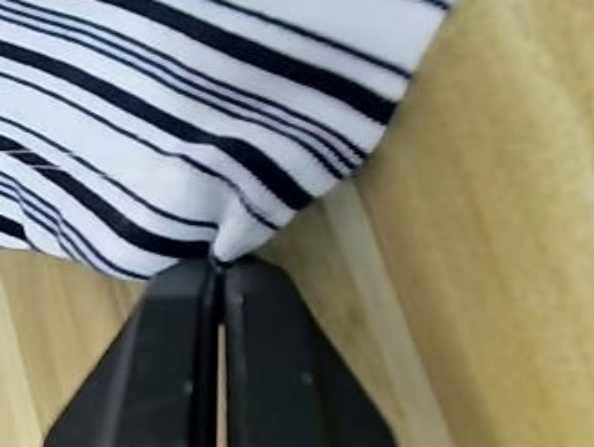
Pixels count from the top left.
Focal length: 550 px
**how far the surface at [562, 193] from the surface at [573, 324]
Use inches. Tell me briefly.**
Estimated: 0.7 in.

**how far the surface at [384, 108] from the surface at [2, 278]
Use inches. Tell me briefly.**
Estimated: 4.0 in.

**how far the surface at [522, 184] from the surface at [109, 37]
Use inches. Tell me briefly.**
Estimated: 2.7 in.

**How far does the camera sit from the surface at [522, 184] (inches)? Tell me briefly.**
About 3.1 in.

